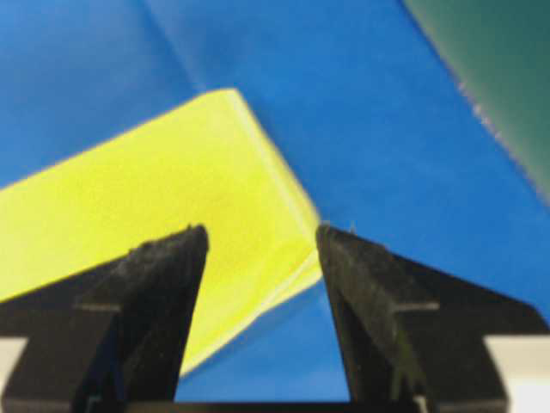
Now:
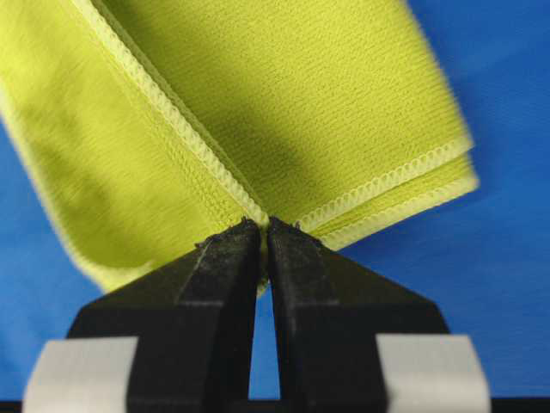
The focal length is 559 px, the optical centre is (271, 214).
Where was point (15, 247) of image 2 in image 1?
out of view
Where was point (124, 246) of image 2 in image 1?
out of view
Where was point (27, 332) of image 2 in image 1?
out of view
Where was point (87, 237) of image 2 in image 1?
out of view
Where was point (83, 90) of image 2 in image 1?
out of view
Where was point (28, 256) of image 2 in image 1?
out of view
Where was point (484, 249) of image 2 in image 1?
out of view
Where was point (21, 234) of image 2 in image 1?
out of view
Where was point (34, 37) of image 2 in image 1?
out of view
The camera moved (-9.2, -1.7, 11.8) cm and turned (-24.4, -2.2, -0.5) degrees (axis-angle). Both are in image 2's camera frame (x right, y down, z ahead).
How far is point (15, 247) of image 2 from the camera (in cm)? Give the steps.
Same point in image 1: out of view, so can't triangulate
Estimated depth ≈ 21.2 cm
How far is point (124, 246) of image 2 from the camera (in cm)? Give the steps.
Same point in image 1: out of view, so can't triangulate
Estimated depth ≈ 19.1 cm
